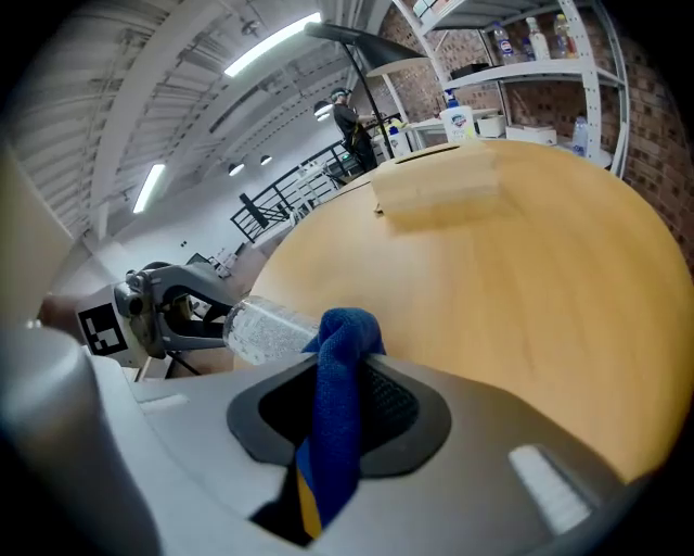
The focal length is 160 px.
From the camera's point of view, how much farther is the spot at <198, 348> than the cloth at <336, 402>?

Roughly 0.07 meters farther from the camera.

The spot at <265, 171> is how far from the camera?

3.80 meters from the camera.

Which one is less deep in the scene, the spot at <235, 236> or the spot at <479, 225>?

The spot at <479, 225> sits closer.

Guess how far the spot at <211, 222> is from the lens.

About 3.38 meters.

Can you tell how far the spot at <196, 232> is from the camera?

Somewhere near 3.12 meters.

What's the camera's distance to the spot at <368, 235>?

Around 0.31 meters.

